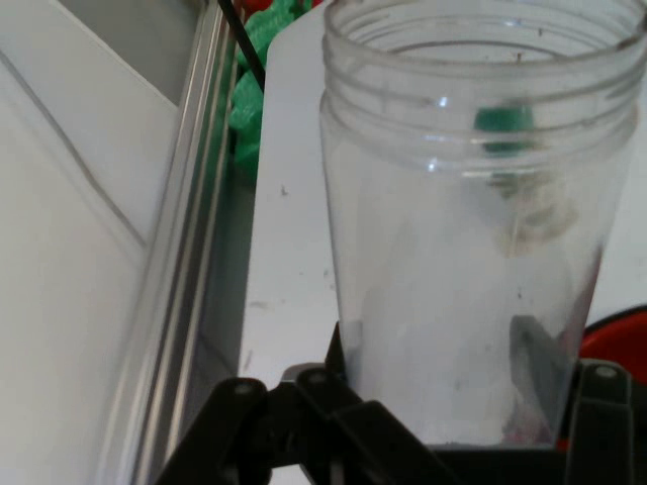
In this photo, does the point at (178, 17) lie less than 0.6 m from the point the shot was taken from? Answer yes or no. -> No.
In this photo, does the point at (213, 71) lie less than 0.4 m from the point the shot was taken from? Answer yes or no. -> No.
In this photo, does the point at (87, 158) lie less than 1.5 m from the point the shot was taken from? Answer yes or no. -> Yes.
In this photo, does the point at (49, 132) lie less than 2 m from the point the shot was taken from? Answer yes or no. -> Yes.
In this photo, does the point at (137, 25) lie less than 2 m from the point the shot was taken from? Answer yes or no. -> Yes.
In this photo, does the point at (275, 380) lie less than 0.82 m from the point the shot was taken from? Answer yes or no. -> Yes.
